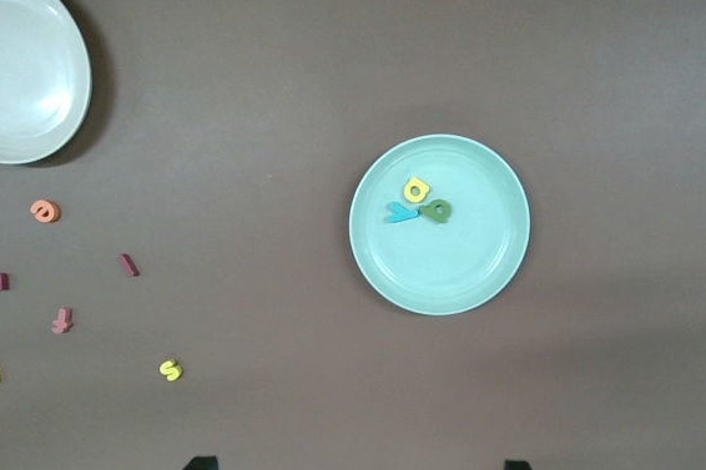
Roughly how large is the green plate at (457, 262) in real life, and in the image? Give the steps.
Physical span ≈ 20.1 cm
Edge pixels: (439, 135), (439, 316)
Span in pixels = 316 − 135 = 181 px
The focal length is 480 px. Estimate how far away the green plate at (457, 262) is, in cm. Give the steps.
Distance from the camera = focal length × physical span ÷ span in pixels = 480 × 20.1 ÷ 181 = 53.3 cm
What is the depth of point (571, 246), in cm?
56.0
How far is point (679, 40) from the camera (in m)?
0.511
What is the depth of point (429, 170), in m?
0.538
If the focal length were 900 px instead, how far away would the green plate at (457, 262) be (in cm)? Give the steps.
Distance from the camera = focal length × physical span ÷ span in pixels = 900 × 20.1 ÷ 181 = 99.9 cm
